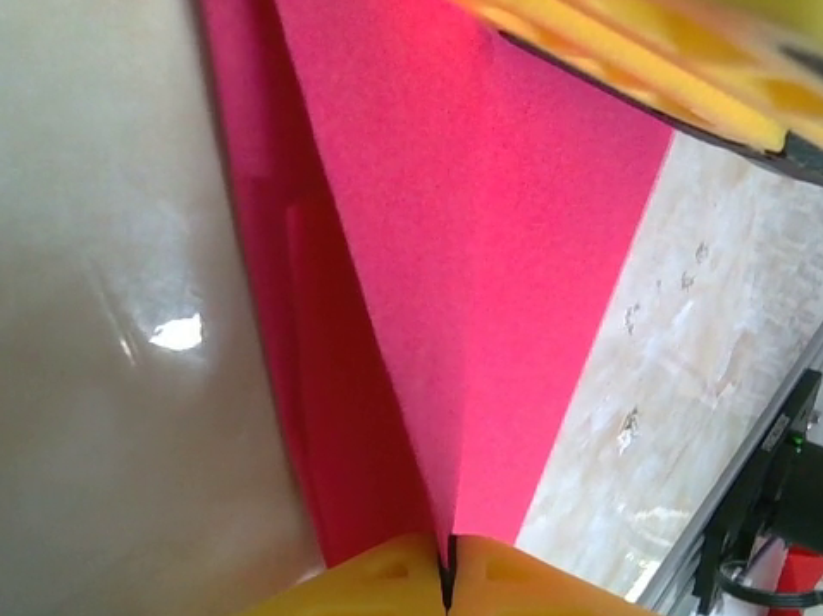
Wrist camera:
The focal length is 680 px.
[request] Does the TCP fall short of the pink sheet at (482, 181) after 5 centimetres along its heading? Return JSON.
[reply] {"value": false}
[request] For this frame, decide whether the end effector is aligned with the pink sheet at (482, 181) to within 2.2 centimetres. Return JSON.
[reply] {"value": false}
